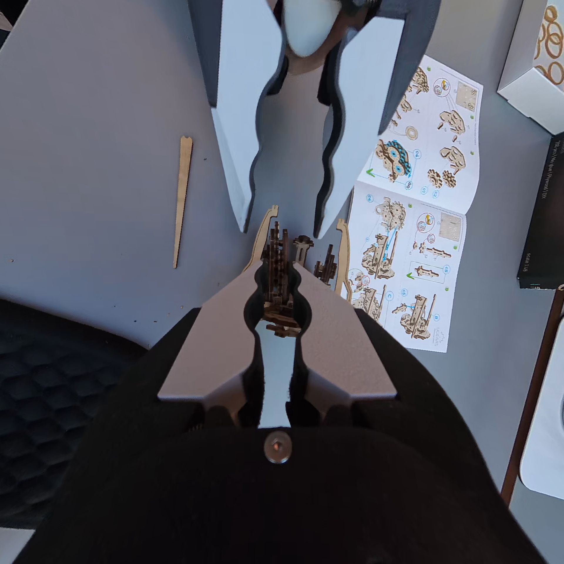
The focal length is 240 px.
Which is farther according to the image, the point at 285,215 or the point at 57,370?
the point at 285,215

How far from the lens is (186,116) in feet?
0.624

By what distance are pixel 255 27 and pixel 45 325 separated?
203 mm

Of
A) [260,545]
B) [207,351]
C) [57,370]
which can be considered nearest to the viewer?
[260,545]

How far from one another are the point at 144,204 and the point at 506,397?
430mm

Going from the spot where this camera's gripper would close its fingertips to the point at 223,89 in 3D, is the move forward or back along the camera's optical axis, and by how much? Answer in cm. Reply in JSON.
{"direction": "back", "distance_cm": 4.8}

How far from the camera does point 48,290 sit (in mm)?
167

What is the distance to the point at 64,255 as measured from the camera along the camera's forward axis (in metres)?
0.169

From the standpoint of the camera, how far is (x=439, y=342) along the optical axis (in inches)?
10.02

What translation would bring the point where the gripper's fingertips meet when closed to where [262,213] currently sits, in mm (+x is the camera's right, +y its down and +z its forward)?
(-15, -46, 53)

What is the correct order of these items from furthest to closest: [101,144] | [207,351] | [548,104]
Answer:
[548,104] > [101,144] > [207,351]

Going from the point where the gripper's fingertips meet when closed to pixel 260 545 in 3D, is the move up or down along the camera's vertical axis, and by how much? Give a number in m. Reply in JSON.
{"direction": "down", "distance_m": 0.056}

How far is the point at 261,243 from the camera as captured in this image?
16.3cm

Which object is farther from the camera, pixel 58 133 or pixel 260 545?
pixel 58 133

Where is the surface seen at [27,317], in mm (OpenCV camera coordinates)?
(-166, 23, 154)

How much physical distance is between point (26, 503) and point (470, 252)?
1.396 feet

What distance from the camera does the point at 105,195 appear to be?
0.176 metres

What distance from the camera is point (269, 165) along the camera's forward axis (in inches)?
8.17

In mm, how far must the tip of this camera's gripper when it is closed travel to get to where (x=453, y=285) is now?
218

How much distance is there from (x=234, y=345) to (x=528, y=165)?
1.351ft

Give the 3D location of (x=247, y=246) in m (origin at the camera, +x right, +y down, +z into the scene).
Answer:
(-0.030, -0.031, 0.203)

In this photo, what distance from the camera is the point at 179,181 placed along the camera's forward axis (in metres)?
0.187

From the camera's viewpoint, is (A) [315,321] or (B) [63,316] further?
(B) [63,316]

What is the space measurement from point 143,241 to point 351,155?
158 mm

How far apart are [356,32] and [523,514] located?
0.502m

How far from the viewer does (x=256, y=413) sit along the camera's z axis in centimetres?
20.3

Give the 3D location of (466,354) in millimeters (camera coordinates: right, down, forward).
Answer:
(207, 81, 264)
